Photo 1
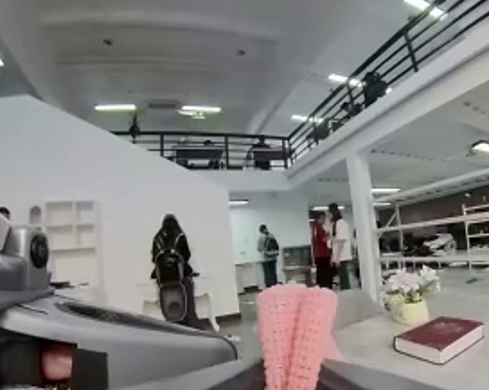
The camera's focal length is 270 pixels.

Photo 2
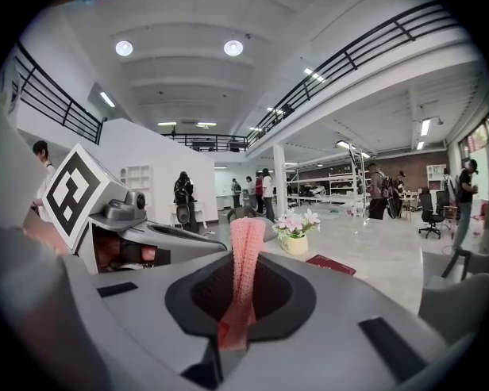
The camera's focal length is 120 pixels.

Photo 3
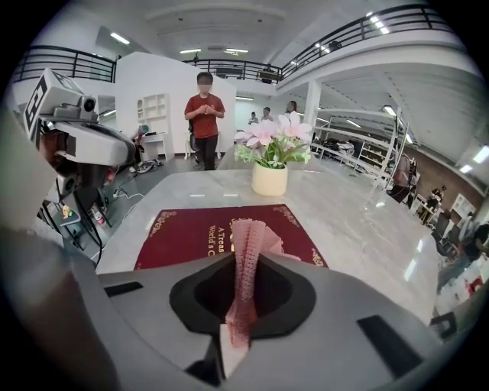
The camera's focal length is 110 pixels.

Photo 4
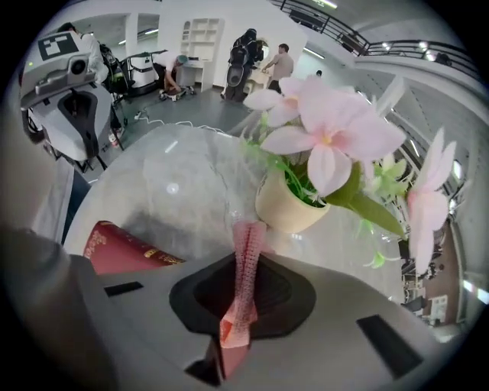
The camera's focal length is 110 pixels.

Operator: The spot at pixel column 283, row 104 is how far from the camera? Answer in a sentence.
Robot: The distance from the camera to the spot at pixel column 283, row 104 is 0.2 ft.
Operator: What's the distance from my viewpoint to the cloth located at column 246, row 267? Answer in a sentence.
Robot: The z-distance from the camera to the cloth located at column 246, row 267 is 0.3 ft.
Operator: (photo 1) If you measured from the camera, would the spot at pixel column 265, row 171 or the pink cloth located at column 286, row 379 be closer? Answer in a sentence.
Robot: When the spot at pixel column 265, row 171 and the pink cloth located at column 286, row 379 are compared by distance to the camera, the closer is the pink cloth located at column 286, row 379.
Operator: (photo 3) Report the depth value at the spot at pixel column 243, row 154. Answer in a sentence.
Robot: As far as I can tell, the spot at pixel column 243, row 154 is 0.9 ft from the camera.
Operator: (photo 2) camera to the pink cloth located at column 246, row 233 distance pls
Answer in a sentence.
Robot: The pink cloth located at column 246, row 233 appears at a camera distance of 0.3 ft.
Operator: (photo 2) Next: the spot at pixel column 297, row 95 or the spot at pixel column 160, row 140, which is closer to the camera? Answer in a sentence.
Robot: Comparing how far the spot at pixel column 297, row 95 and the spot at pixel column 160, row 140 are from the camera, the nearer is the spot at pixel column 297, row 95.
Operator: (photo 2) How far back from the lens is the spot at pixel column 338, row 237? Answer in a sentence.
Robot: The spot at pixel column 338, row 237 sits 1.8 ft from the camera.
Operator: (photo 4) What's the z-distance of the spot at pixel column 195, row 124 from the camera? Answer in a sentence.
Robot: The scene depth at the spot at pixel column 195, row 124 is 4.7 ft.
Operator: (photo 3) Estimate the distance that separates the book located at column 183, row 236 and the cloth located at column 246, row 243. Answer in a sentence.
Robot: Going straight from the book located at column 183, row 236 to the cloth located at column 246, row 243 covers 0.3 ft.
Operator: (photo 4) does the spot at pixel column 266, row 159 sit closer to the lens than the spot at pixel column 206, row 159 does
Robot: Yes
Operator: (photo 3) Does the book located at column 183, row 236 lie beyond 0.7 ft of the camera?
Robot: No
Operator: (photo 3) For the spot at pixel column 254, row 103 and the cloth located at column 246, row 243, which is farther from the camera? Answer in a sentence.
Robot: Between the cloth located at column 246, row 243 and the spot at pixel column 254, row 103, the one that lies farther from the camera is the spot at pixel column 254, row 103.
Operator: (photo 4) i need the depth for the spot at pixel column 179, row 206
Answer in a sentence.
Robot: Relative to the camera, the spot at pixel column 179, row 206 sits at a depth of 0.5 ft.
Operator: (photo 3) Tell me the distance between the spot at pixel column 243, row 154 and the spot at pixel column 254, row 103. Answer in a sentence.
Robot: The segment joining the spot at pixel column 243, row 154 and the spot at pixel column 254, row 103 has a length of 17.3 ft.
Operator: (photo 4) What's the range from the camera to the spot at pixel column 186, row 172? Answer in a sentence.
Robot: The camera is separated from the spot at pixel column 186, row 172 by 0.6 ft.
